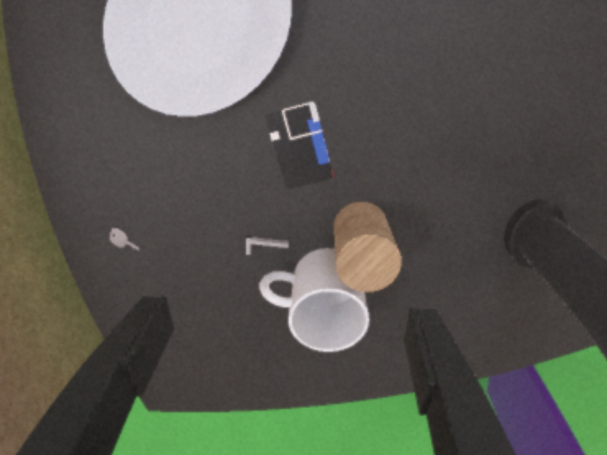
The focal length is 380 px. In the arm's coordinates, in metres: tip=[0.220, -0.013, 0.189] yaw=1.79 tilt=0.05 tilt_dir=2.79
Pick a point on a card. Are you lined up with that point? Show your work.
Card: at (299, 145)
Where the gripper would land: (310, 150)
Offset right in the image ≈ -0.011 m
Offset up in the image ≈ 0.006 m
Image right, in the arm's axes = (cos(yaw), sin(yaw)) = (cos(1.79), sin(1.79)) = (-0.217, 0.976)
Image up, in the arm's axes = (-sin(yaw), cos(yaw)) = (-0.976, -0.217)
Move = offset right × image right + offset up × image up = -0.011 × (-0.217, 0.976) + 0.006 × (-0.976, -0.217) = (-0.003, -0.012) m
Goal = tip + move = (0.220, -0.013) + (-0.003, -0.012) = (0.217, -0.025) m
Length of the move = √((-0.003)² + (-0.012)²) = 0.012 m
Lined up (within 0.02 m)? 0.012 < 0.02, so yes
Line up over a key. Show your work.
Key: at (120, 238)
Where the gripper would land: (310, 150)
Offset right in the image ≈ -0.243 m
Offset up in the image ≈ -0.110 m
Image right, in the arm's axes = (cos(yaw), sin(yaw)) = (cos(1.79), sin(1.79)) = (-0.217, 0.976)
Image up, in the arm's axes = (-sin(yaw), cos(yaw)) = (-0.976, -0.217)
Move = offset right × image right + offset up × image up = -0.243 × (-0.217, 0.976) + (-0.110) × (-0.976, -0.217) = (0.160, -0.213) m
Goal = tip + move = (0.220, -0.013) + (0.160, -0.213) = (0.380, -0.226) m
Length of the move = √(0.160² + (-0.213)²) = 0.266 m
Already lined up (within 0.02 m)? 0.266 ≥ 0.02, so no
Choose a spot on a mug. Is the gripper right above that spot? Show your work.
Mug: at (320, 311)
Where the gripper would land: (310, 150)
Offset right in the image ≈ 0.016 m
Offset up in the image ≈ -0.195 m
Image right, in the arm's axes = (cos(yaw), sin(yaw)) = (cos(1.79), sin(1.79)) = (-0.217, 0.976)
Image up, in the arm's axes = (-sin(yaw), cos(yaw)) = (-0.976, -0.217)
Move = offset right × image right + offset up × image up = 0.016 × (-0.217, 0.976) + (-0.195) × (-0.976, -0.217) = (0.187, 0.058) m
Goal = tip + move = (0.220, -0.013) + (0.187, 0.058) = (0.407, 0.045) m
Length of the move = √(0.187² + 0.058²) = 0.196 m
Lined up (within 0.02 m)? 0.196 ≥ 0.02, so no
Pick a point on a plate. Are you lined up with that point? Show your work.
Plate: at (197, 20)
Where the gripper would land: (310, 150)
Offset right in the image ≈ -0.120 m
Offset up in the image ≈ 0.142 m
Image right, in the arm's axes = (cos(yaw), sin(yaw)) = (cos(1.79), sin(1.79)) = (-0.217, 0.976)
Image up, in the arm's axes = (-sin(yaw), cos(yaw)) = (-0.976, -0.217)
Move = offset right × image right + offset up × image up = -0.120 × (-0.217, 0.976) + 0.142 × (-0.976, -0.217) = (-0.113, -0.148) m
Goal = tip + move = (0.220, -0.013) + (-0.113, -0.148) = (0.107, -0.161) m
Length of the move = √((-0.113)² + (-0.148)²) = 0.186 m
Lined up (within 0.02 m)? 0.186 ≥ 0.02, so no
